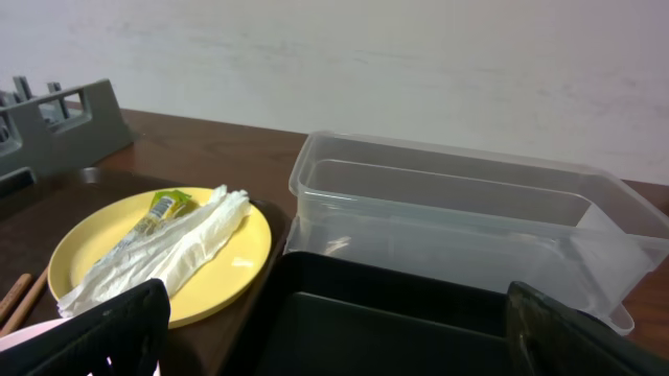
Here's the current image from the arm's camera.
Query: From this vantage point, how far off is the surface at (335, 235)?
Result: 290 mm
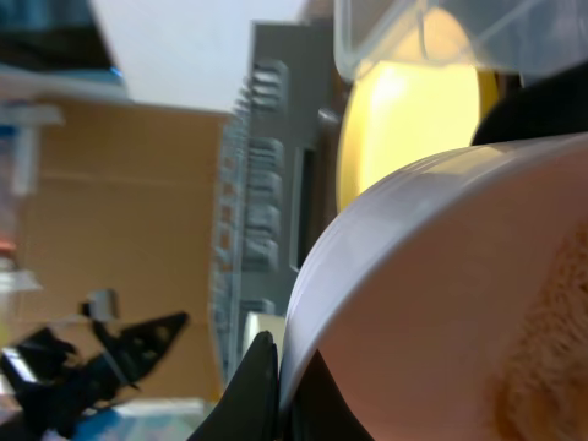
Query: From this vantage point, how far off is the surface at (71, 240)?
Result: 1058 mm
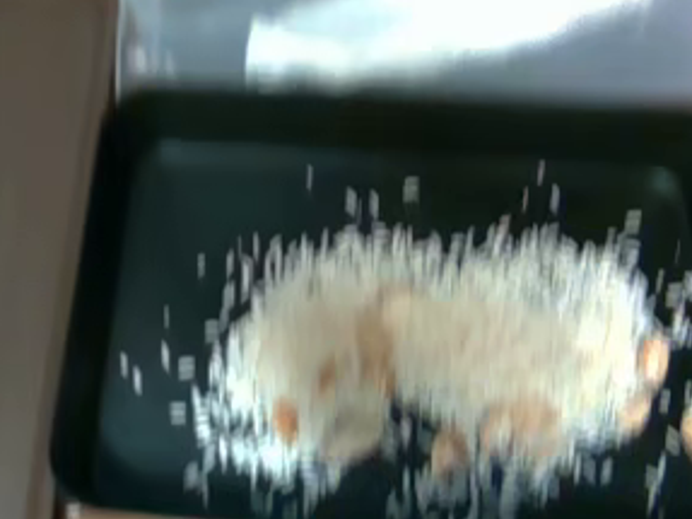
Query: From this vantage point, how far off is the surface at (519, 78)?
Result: 401 mm
